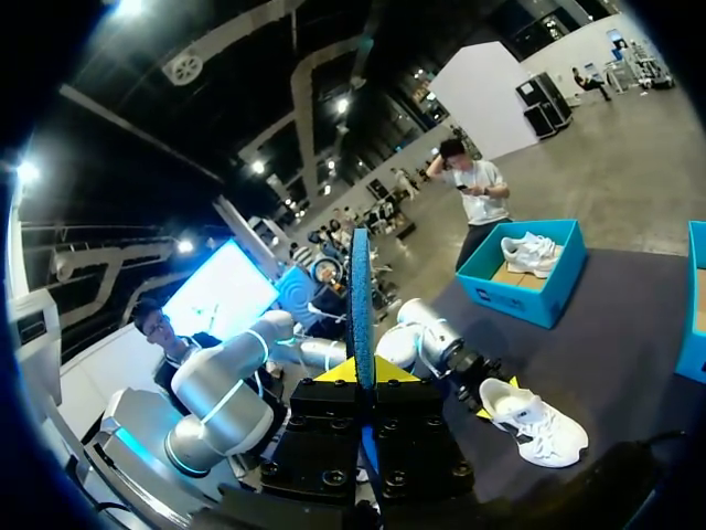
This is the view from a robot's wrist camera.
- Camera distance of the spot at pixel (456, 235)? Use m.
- It's about 3.409 metres away.
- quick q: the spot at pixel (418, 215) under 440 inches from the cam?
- yes
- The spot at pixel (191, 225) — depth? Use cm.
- Somewhere near 507.0 centimetres.
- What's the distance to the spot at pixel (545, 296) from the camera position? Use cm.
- Around 43.6 centimetres.
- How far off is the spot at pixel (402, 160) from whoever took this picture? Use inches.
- About 261.8 inches.
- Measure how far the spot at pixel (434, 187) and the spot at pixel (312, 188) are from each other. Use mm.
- Roughly 3798 millimetres in a straight line.
